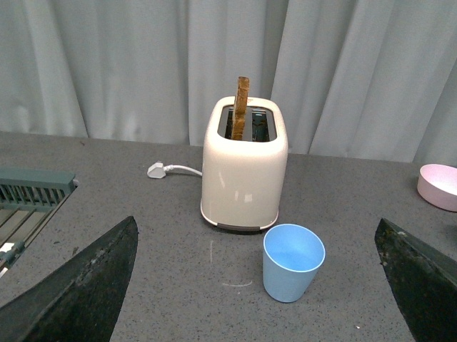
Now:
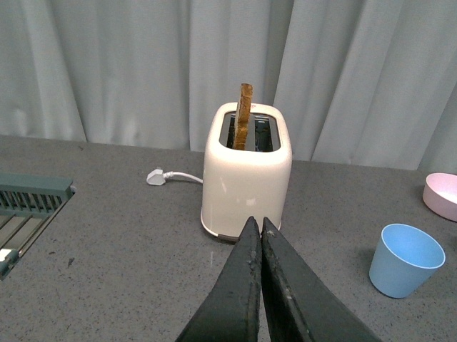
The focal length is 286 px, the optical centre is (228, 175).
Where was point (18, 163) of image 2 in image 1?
[22, 158]
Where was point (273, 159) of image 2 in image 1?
[270, 149]
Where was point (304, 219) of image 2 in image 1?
[301, 210]
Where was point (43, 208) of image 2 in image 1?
[46, 202]
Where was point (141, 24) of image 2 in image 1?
[141, 21]
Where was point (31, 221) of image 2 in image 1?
[35, 214]
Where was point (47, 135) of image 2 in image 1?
[49, 131]
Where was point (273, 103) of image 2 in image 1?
[270, 97]
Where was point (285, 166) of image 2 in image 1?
[281, 156]
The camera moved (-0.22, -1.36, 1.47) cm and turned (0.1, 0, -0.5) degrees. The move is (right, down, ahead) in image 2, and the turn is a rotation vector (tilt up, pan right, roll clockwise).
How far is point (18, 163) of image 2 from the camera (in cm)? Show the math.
Match in image 1: (22, 158)
Lens distortion: small
Corrected for the turn = (22, 158) rotated by (-0.1, 0, 0.5) degrees = (22, 157)
Parallax in y = 157 − 163 = -6 px, too small to triangulate
Depth by eye ≈ 63.6 cm
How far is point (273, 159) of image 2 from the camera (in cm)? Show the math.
Match in image 1: (270, 149)
Lens distortion: small
Corrected for the turn = (270, 149) rotated by (-0.1, 0, 0.5) degrees = (270, 150)
Parallax in y = 150 − 159 = -9 px, too small to triangulate
Depth by eye ≈ 38.7 cm
